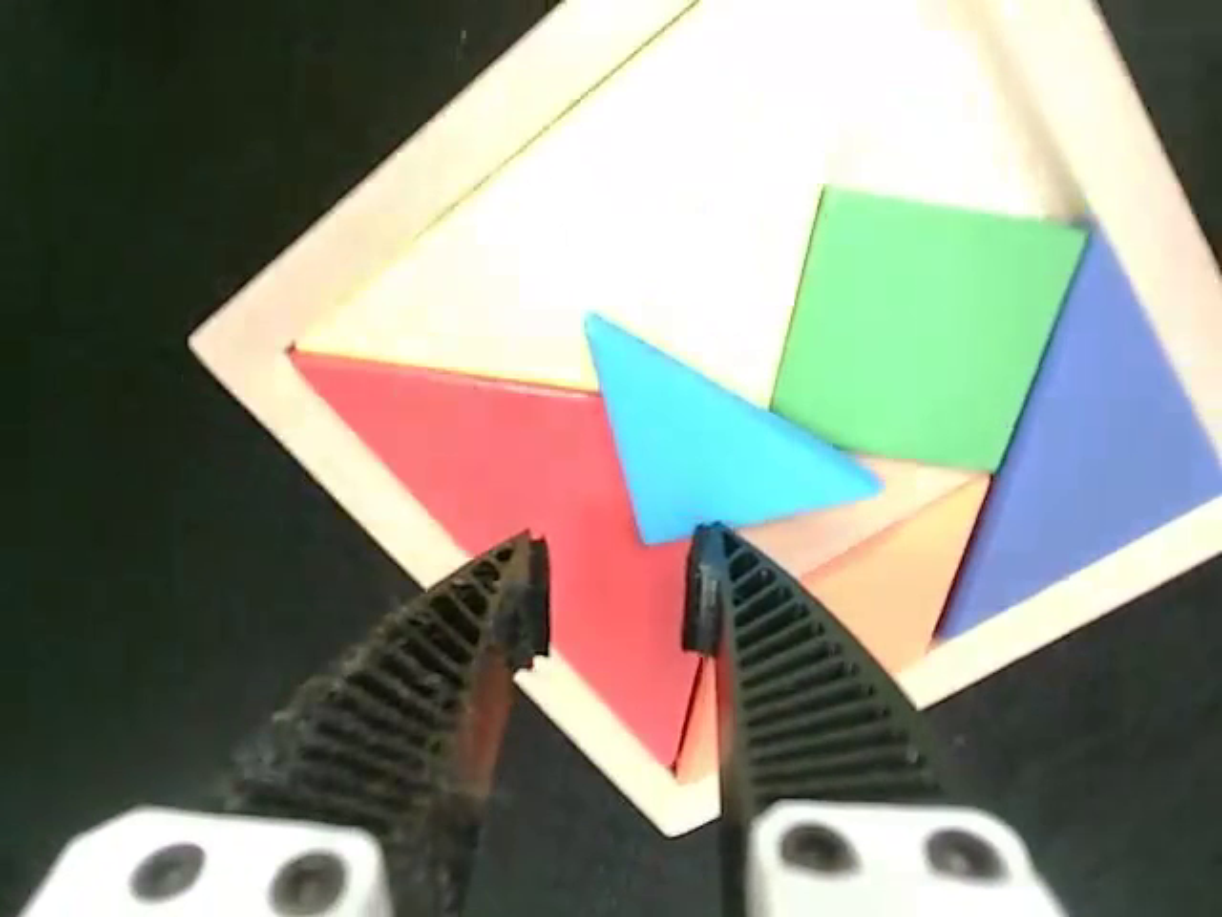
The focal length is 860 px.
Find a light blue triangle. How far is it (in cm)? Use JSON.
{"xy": [705, 447], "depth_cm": 12.9}
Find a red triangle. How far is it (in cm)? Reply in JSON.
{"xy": [508, 476], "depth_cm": 13.3}
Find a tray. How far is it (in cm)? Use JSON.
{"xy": [411, 203], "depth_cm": 11.9}
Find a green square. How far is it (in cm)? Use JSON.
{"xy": [927, 323], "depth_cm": 12.4}
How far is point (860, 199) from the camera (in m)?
0.117
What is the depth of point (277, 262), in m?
0.123
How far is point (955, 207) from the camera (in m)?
0.118
